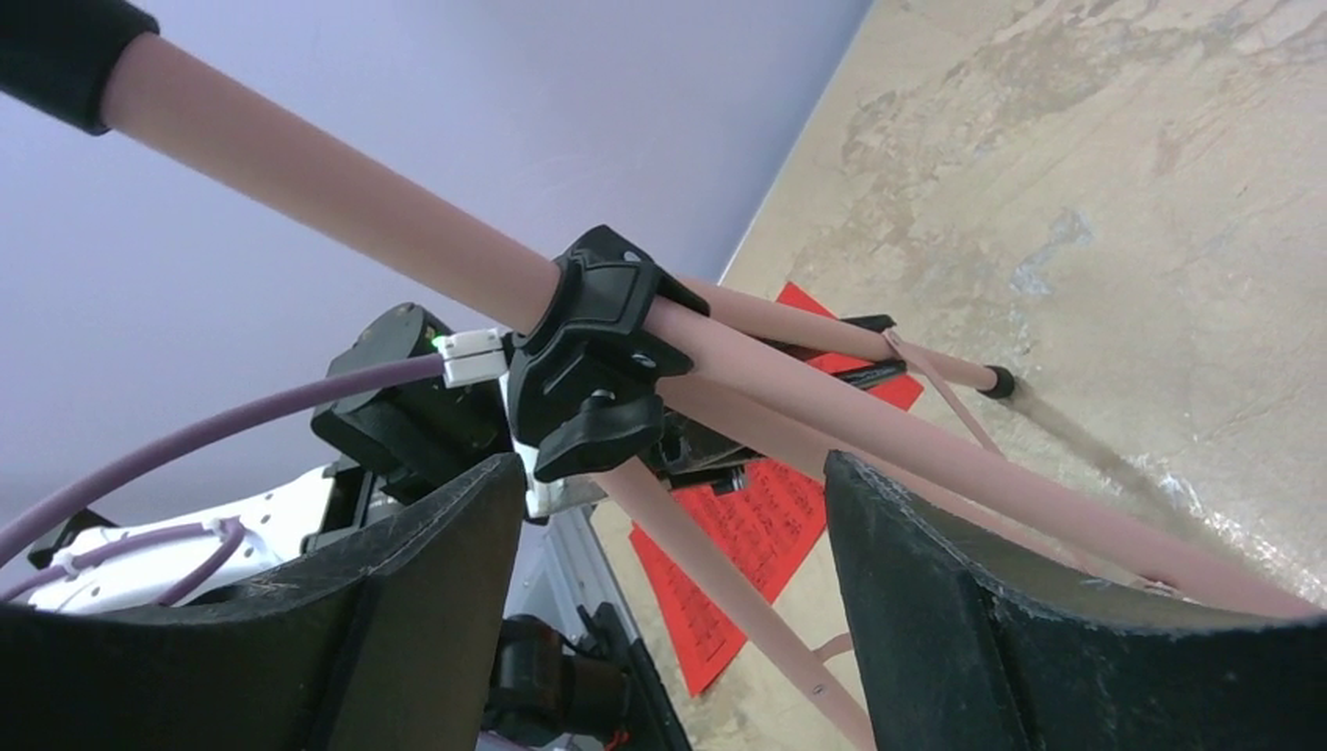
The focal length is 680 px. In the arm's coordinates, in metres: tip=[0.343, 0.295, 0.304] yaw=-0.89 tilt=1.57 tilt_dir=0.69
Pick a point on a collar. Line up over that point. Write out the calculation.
Collar: at (601, 337)
Where the gripper would land: (1235, 734)
Gap right in the picture ≈ 0.007 m, after correcting for the viewing angle (in raw pixels, the point is left of the landing spot)
Gap up in the picture ≈ 0.033 m
Picture right, in the arm's axes = (cos(yaw), sin(yaw)) = (cos(-0.89), sin(-0.89)) = (0.629, -0.777)
Picture up, in the arm's axes = (-sin(yaw), cos(yaw)) = (0.777, 0.629)
Move = gap right * picture right + gap up * picture up = 0.007 * (0.629, -0.777) + 0.033 * (0.777, 0.629) = (0.030, 0.015) m
Target = tip + move = (0.343, 0.295) + (0.030, 0.015) = (0.373, 0.310) m
Length of the move = sqrt(0.030^2 + 0.015^2) = 0.034 m
Lined up before moving (within 0.02 m)? 0.034 >= 0.02, so no
